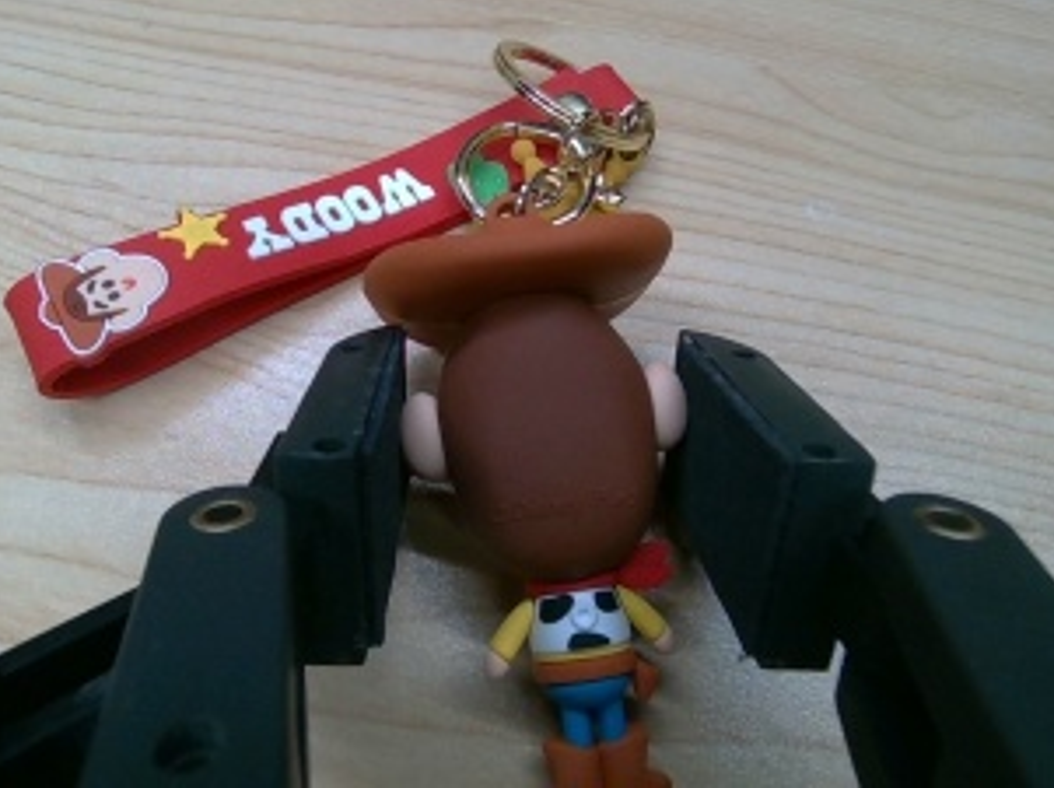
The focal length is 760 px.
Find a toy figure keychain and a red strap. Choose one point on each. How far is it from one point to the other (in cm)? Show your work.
Toy figure keychain: pixel (544, 429), depth ~ 7.9 cm
Red strap: pixel (117, 309), depth ~ 10.8 cm
Gap in the image plane ~ 6.0 cm
Depth gap = 10.8 - 7.9 = 2.9 cm
Distance = sqrt(gap in the image plane**2 + depth gap**2) = sqrt(6.0**2 + 2.9**2) = 6.7 cm
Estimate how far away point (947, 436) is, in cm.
11.5
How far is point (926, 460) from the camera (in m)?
0.11
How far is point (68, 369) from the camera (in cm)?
10.6
